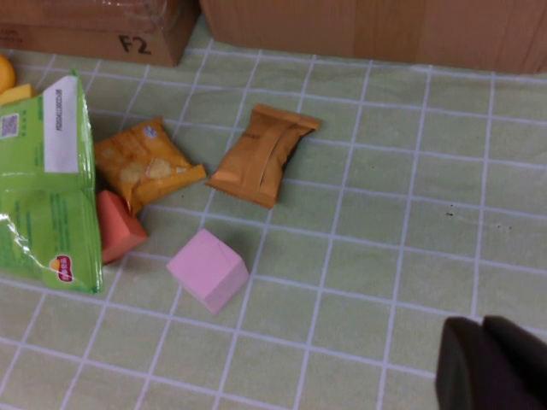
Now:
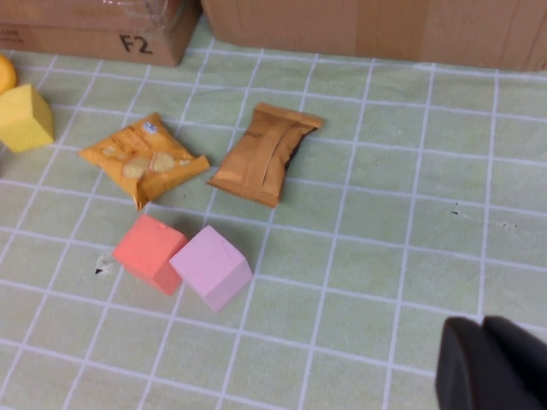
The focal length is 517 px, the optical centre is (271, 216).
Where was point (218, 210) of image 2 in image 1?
[216, 210]
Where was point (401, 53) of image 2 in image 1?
[398, 55]
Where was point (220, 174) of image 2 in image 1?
[218, 175]
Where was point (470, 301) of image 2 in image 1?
[464, 302]
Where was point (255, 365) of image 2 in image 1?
[251, 364]
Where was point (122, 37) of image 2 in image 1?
[121, 37]
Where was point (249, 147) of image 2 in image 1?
[247, 148]
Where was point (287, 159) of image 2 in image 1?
[285, 160]
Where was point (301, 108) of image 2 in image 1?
[298, 110]
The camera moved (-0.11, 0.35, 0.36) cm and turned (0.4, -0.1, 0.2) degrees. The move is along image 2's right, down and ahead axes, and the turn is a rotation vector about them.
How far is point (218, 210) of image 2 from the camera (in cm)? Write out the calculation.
Match in image 1: (216, 210)
Lens distortion: small
With the camera's turn undone = (216, 210) rotated by (-0.4, 0.1, -0.2) degrees = (217, 214)
Disparity in y = 214 - 210 = 4 px, too small to triangulate
Depth by eye ~ 39.0 cm
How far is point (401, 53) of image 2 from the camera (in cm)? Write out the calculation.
Match in image 1: (398, 55)
Lens distortion: small
With the camera's turn undone = (398, 55) rotated by (-0.4, 0.1, -0.2) degrees = (398, 58)
Disparity in y = 58 - 53 = 5 px, too small to triangulate
Depth by eye ~ 42.8 cm
